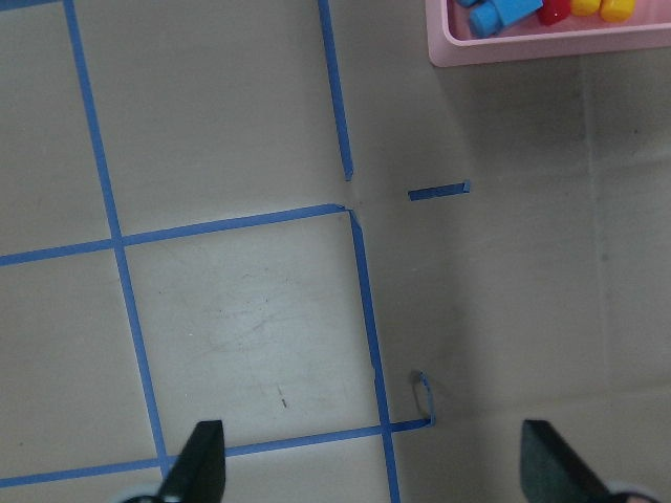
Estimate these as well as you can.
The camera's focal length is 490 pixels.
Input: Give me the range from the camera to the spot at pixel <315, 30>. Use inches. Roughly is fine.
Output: Roughly 18 in.
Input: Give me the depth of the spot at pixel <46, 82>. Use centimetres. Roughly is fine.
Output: Roughly 47 cm.
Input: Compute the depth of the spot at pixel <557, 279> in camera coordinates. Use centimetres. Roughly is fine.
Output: Roughly 49 cm.
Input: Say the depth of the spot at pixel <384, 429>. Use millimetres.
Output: Roughly 513 mm.
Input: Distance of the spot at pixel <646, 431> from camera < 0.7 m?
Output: Yes.
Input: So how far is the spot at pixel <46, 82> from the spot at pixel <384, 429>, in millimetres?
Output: Roughly 484 mm.
